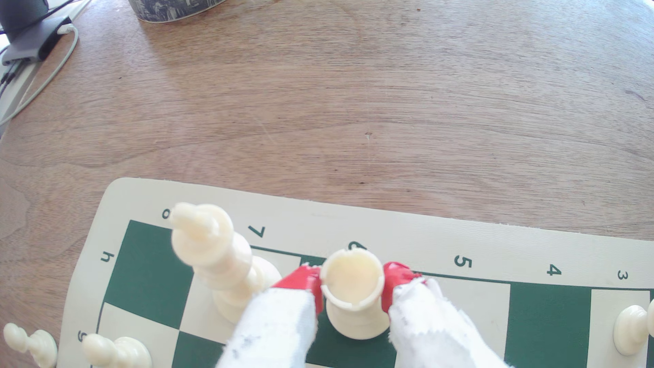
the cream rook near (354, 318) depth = 11.6 cm.
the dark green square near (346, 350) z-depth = 12.8 cm.
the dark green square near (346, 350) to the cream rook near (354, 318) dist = 1.9 cm.
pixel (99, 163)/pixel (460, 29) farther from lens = Pixel (460, 29).
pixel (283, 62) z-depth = 19.5 cm.
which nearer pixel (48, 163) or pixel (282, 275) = Pixel (282, 275).
